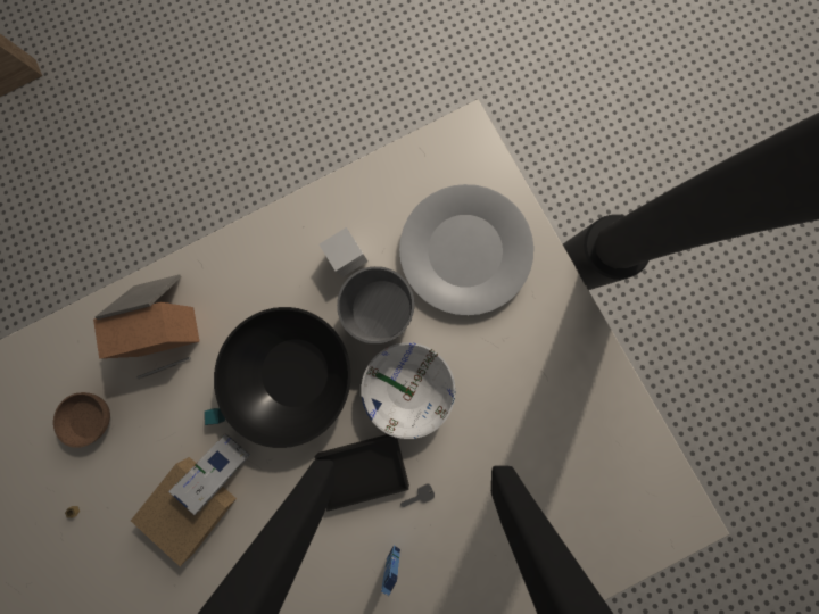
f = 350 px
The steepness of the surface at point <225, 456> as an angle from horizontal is 25 deg.
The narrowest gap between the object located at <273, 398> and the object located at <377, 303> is 1.5 centimetres.
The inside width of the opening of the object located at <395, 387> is 11.4 centimetres.
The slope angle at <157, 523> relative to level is 0 deg.
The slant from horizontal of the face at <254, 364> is 39 deg.
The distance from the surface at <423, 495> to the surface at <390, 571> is 9.0 centimetres.
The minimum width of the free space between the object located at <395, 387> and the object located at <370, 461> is 0.9 centimetres.
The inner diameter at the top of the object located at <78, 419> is 6.8 centimetres.
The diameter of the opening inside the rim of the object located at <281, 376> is 16.8 centimetres.
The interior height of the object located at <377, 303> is 6.1 centimetres.
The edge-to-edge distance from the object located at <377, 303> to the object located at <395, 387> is 0.7 centimetres.
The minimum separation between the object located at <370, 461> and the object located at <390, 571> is 6.8 centimetres.
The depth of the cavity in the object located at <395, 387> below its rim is 3.6 centimetres.
